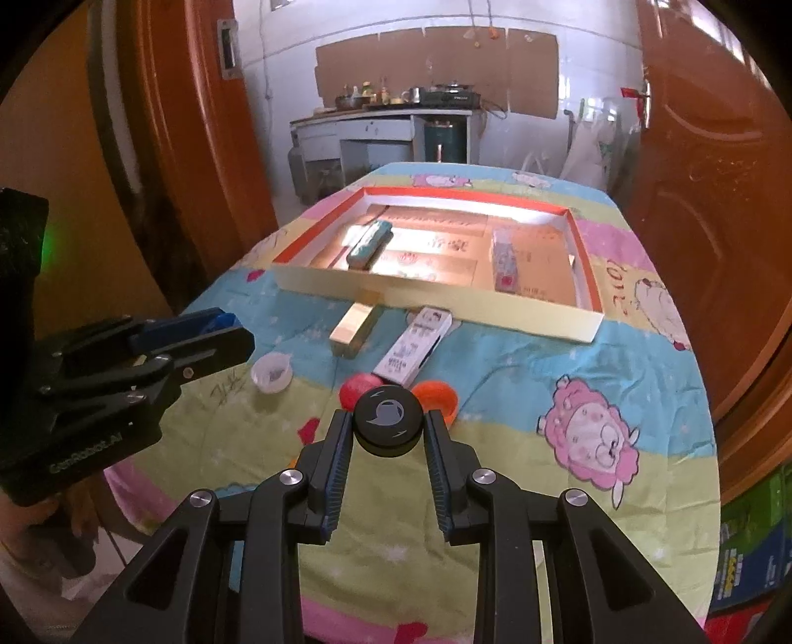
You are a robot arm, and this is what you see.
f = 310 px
[request] If the two objects were actually the same size, which would look smaller in the image, the black cap at [389, 416] or the patterned bedcover at [534, 399]?
[reply] the patterned bedcover
[request] To slide the patterned bedcover at [534, 399] toward the centre of the photo, which side of it should you push on, right or left?
[reply] right
[request] Would tapping the patterned bedcover at [534, 399] from the right move it closer to the middle of the image?
[reply] yes
[request] If a second camera were placed far out along the first camera's view direction, facing back at it, which object would it see as closer, the black cap at [389, 416] or the patterned bedcover at [534, 399]?
[reply] the patterned bedcover
